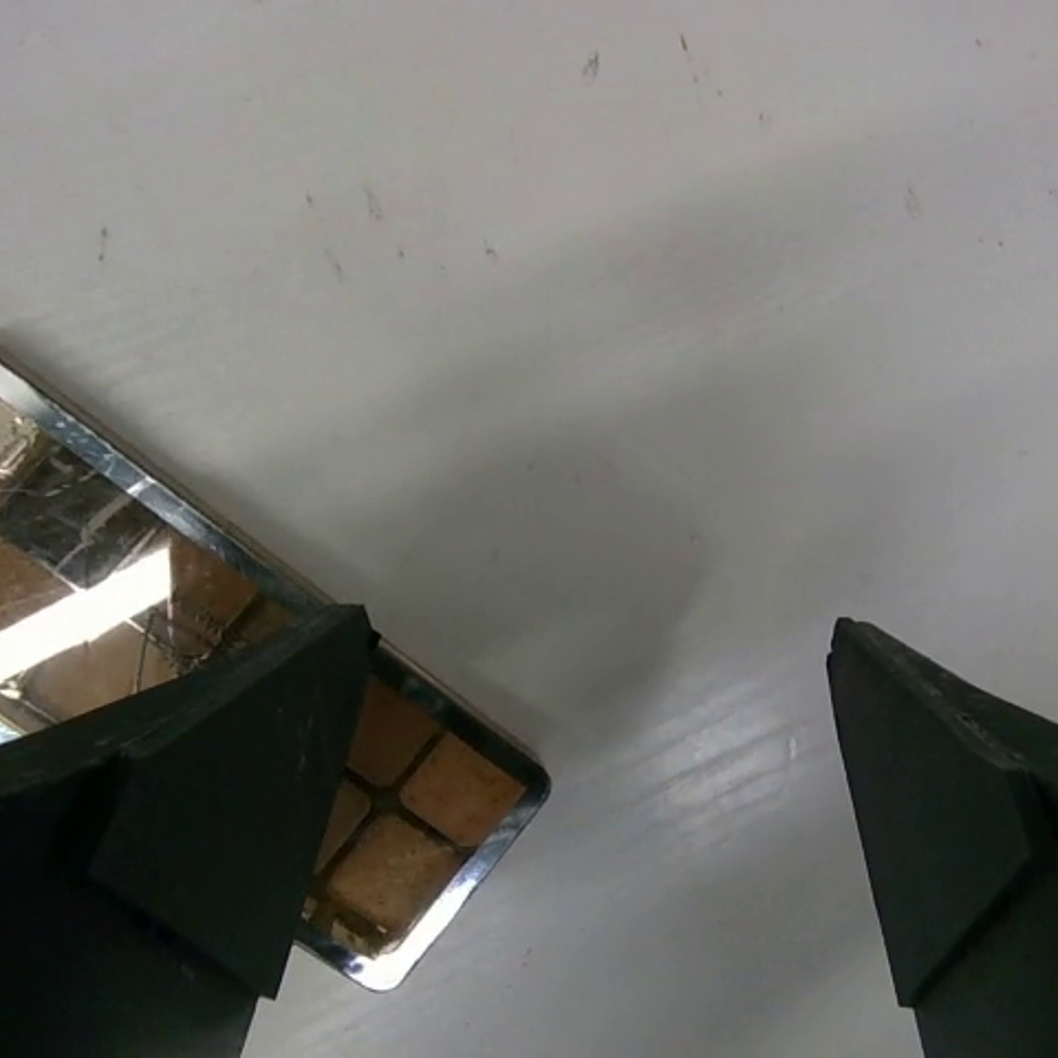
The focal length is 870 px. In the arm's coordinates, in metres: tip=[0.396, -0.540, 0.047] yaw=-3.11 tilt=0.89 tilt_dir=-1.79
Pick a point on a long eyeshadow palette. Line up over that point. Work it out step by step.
Long eyeshadow palette: pixel (80, 585)
Going straight down, the gripper lands at: (561, 616)
Error right in the image ≈ -0.085 m
Error up in the image ≈ 0.008 m
Image right, in the arm's axes = (cos(yaw), sin(yaw)) = (cos(-3.11), sin(-3.11)) = (-1.000, -0.032)
Image up, in the arm's axes = (-sin(yaw), cos(yaw)) = (0.032, -1.000)
Move = error right × image right + error up × image up = -0.085 × (-1.000, -0.032) + 0.008 × (0.032, -1.000) = (0.085, -0.005) m
Target = tip + move = (0.396, -0.540) + (0.085, -0.005) = (0.481, -0.545) m
Distance to move = √(0.085² + (-0.005)²) = 0.085 m
Already lined up (within 0.02 m)? 0.085 ≥ 0.02, so no
